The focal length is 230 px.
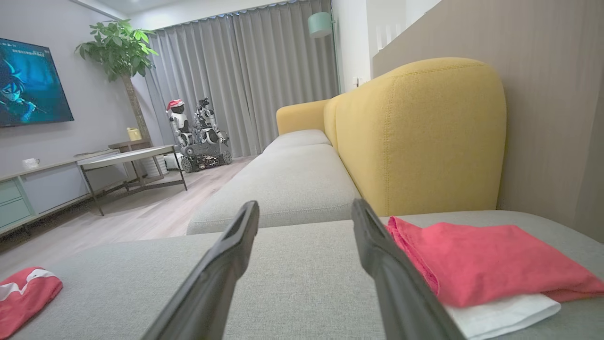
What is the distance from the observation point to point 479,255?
0.875ft

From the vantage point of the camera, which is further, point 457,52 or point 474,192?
point 457,52

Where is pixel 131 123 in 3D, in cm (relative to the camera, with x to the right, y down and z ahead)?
(-236.3, -89.5, 315.7)

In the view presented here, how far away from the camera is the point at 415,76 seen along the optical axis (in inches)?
20.31

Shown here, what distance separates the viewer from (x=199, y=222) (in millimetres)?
702

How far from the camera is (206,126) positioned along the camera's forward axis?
134.55 inches

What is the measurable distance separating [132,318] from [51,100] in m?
3.05

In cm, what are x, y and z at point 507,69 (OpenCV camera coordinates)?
(48.3, -28.3, 52.8)

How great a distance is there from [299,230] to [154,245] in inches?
12.90

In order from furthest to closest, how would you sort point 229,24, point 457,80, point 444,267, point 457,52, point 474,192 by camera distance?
point 229,24, point 457,52, point 474,192, point 457,80, point 444,267

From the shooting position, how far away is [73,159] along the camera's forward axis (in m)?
2.07

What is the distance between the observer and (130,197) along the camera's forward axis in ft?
7.87

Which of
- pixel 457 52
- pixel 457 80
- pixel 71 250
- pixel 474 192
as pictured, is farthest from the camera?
pixel 71 250

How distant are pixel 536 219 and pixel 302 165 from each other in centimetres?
77.5

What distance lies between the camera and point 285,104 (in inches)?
144.50

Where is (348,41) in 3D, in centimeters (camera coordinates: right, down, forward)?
(48.3, -154.5, 242.2)

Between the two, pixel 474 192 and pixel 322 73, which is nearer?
pixel 474 192

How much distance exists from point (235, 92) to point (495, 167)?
374.7 cm

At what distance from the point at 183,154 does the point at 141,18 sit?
2.16 metres

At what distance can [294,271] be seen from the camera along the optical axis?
1.098 ft

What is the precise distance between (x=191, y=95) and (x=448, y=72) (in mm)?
3993

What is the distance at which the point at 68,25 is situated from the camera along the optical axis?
2.38 m
